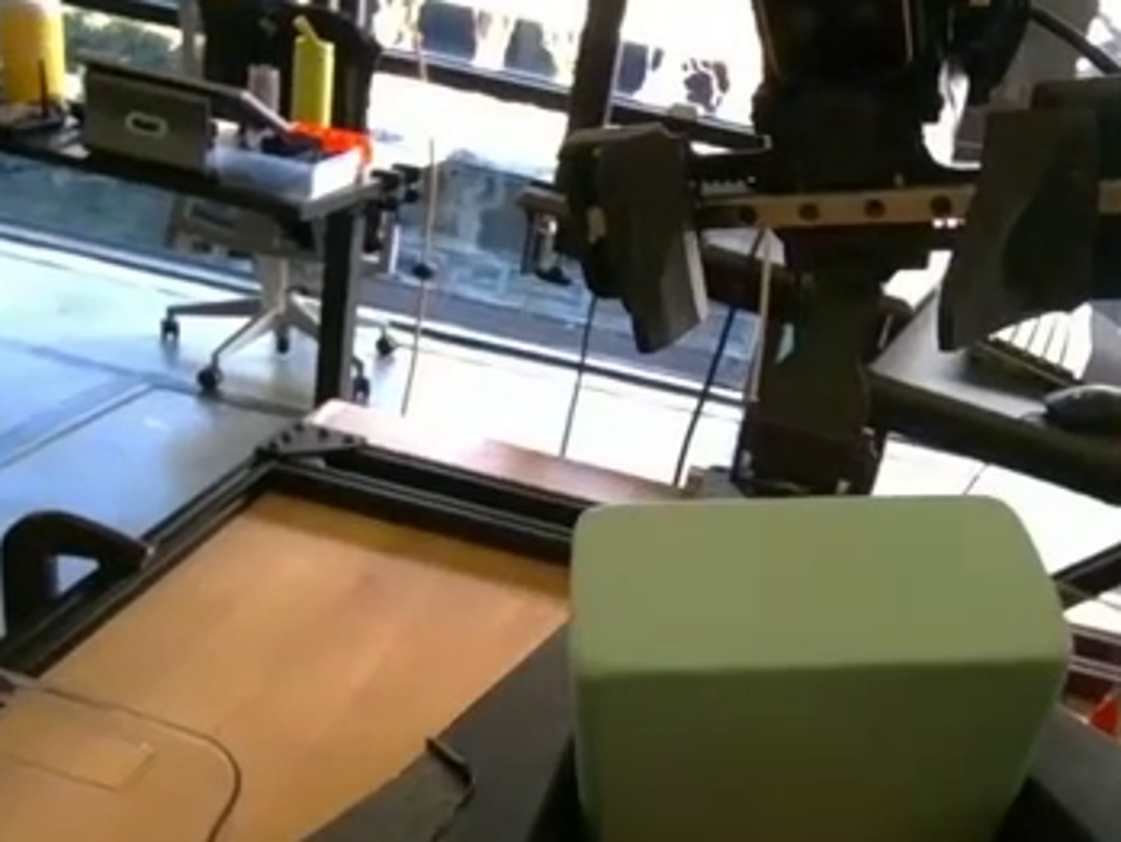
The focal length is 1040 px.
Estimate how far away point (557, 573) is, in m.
0.718
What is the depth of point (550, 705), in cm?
8.3
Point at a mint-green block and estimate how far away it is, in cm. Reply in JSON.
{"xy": [817, 692], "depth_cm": 6.4}
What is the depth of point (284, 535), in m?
0.691
